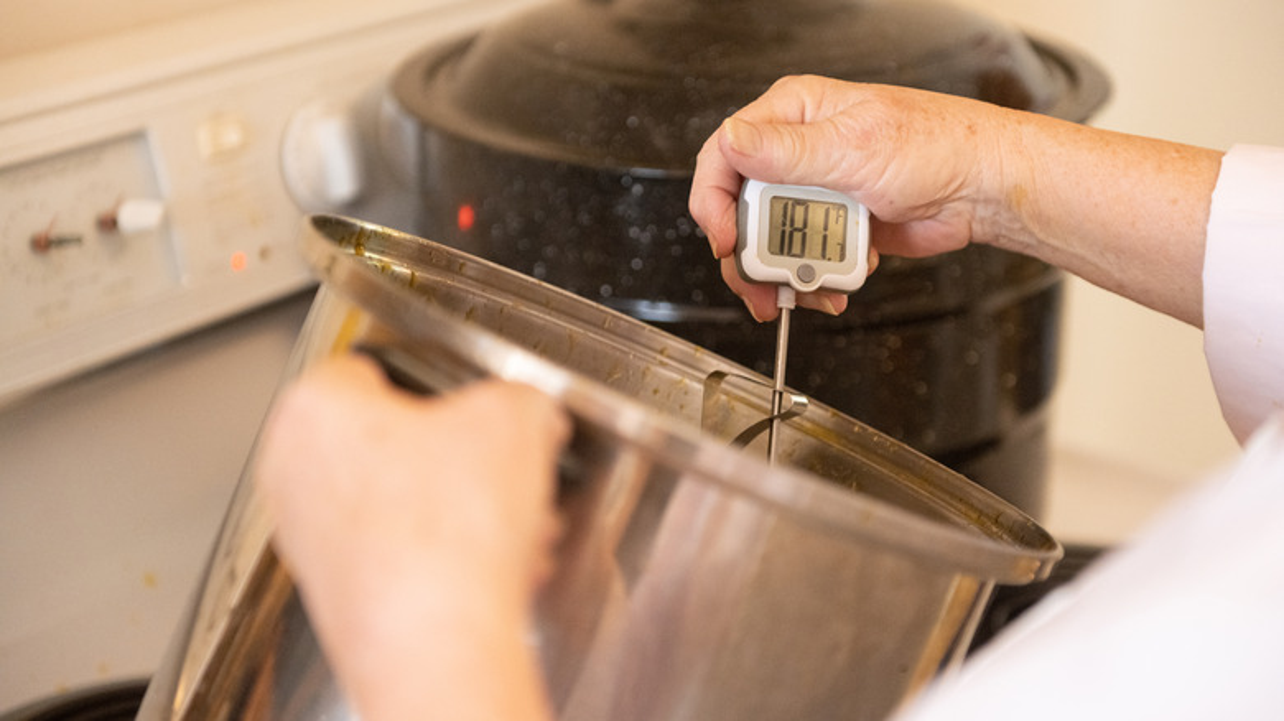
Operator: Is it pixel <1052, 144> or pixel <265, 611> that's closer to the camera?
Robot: pixel <265, 611>
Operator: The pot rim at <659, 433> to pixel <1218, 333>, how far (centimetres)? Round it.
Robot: approx. 35 cm
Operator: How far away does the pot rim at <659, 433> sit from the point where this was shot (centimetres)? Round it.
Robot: approx. 58 cm
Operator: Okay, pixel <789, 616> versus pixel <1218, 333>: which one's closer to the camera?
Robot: pixel <789, 616>
